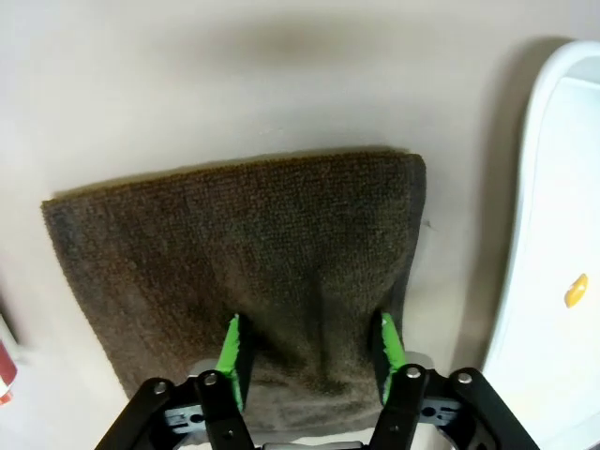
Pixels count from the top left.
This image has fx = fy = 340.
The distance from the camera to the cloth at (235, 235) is 5.1 in.
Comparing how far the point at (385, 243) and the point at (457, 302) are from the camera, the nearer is the point at (385, 243).
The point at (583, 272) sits 6.0 in from the camera.
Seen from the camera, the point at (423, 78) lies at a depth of 4.6 in.
